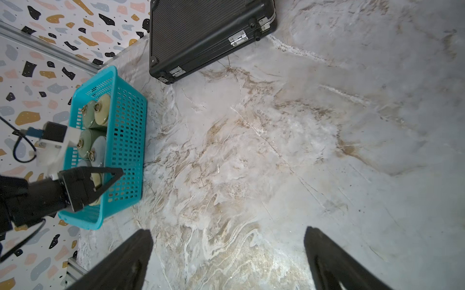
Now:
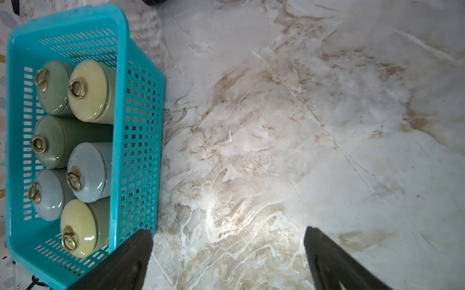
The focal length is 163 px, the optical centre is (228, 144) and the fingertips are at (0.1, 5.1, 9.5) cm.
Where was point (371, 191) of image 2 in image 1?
[323, 208]
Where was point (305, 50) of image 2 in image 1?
[263, 103]
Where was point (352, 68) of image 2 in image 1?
[296, 113]
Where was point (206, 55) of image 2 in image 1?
[201, 112]
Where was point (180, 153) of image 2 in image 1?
[184, 184]
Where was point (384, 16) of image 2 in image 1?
[311, 76]
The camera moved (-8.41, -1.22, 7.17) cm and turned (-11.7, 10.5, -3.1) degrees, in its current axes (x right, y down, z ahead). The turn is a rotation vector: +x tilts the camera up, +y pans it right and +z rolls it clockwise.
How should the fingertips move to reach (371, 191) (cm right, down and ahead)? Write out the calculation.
In image 1: (323, 208)
Lens distortion: small
Corrected for the turn = (323, 208) rotated by (11.7, -10.5, 3.1) degrees = (280, 172)
Shift in x = 280 - 371 = -91 px
Pixels from centre = 280 - 228 = 52 px
Depth = (focal length × move right - pixels from centre × move ahead) / shift = (163 × (-8.41) - 52 × 7.17) / (-91) = (-1370.83 - 372.84) / (-91) = -1743.67 / (-91) = 19.2 cm
Right of the camera ≈ 16.9 cm
Down from the camera ≈ 5.2 cm
From the fingertips = (right, down, depth) - fingertips = (16.9, 5.2, 19.2) - (0.1, 5.1, 9.5) = (16.8, 0.1, 9.7) cm
Between the fingers? no
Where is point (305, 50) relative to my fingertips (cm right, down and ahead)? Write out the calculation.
In image 1: (263, 103)
Lens distortion: small
Corrected for the turn = (263, 103) rotated by (11.7, -10.5, 3.1) degrees = (237, 68)
Shift in x = 237 - 305 = -68 px
Pixels from centre = 237 - 228 = 9 px
Depth = (focal length × move right - pixels from centre × move ahead) / shift = (163 × (-8.41) - 9 × 7.17) / (-68) = (-1370.83 - 64.53) / (-68) = -1435.36 / (-68) = 21.1 cm
Right of the camera ≈ 9.8 cm
Down from the camera ≈ -11.4 cm
From the fingertips = (right, down, depth) - fingertips = (9.8, -11.4, 21.1) - (0.1, 5.1, 9.5) = (9.7, -16.5, 11.6) cm
Between the fingers? no
